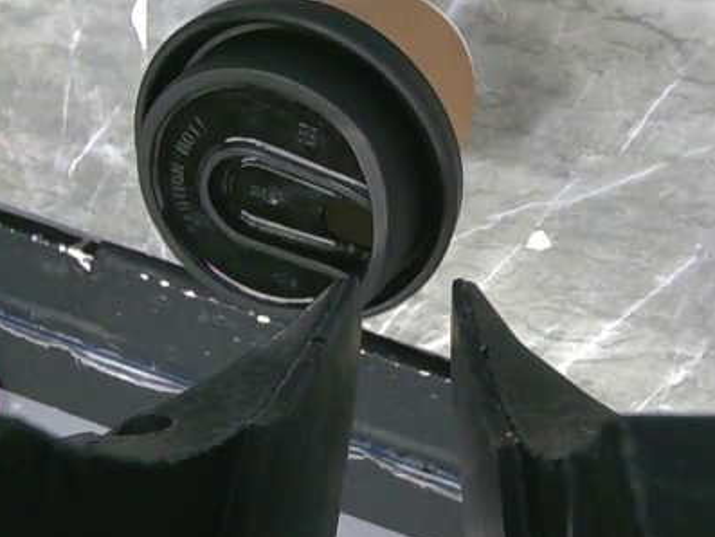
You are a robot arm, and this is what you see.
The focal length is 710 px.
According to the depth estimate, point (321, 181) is 6.5 inches from the camera.
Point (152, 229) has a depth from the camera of 13.3 inches.
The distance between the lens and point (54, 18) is 11.6 inches.
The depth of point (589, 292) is 10.9 inches.
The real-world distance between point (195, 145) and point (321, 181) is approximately 1.3 inches.
